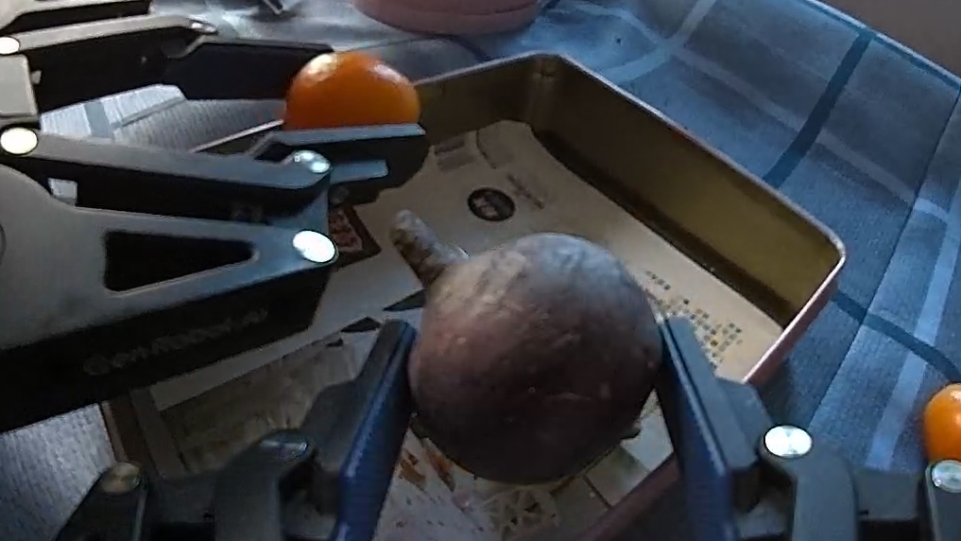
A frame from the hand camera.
1. If the camera photo were rotated 180 degrees, which side of the large orange mandarin near <337, 90> would the dark fruit near <537, 355> appear on: right or left?
left
2. If a cover slid in from the right edge of the image, would the dark fruit near <537, 355> be hidden before or after the large orange mandarin near <337, 90>?
before
3. Which would a lidar pulse from the camera bounce back from later: the large orange mandarin near <337, 90> or the dark fruit near <537, 355>?
the large orange mandarin
4. Suppose the image is mirrored top-to-bottom; is the large orange mandarin near <337, 90> then positioned higher in it than the dark fruit near <537, 355>?
no
